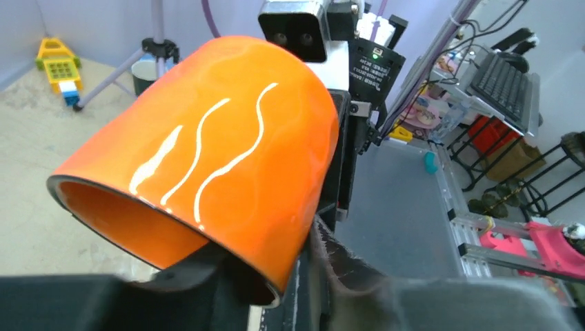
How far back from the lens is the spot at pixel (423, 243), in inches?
31.1 inches
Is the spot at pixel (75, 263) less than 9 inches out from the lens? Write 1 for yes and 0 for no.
0
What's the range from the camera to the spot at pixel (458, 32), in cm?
73.5 centimeters
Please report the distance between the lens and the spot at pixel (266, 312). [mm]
564 millimeters
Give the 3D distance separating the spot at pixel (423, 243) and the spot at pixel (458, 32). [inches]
21.6 inches
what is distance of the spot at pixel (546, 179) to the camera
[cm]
219.7 centimeters
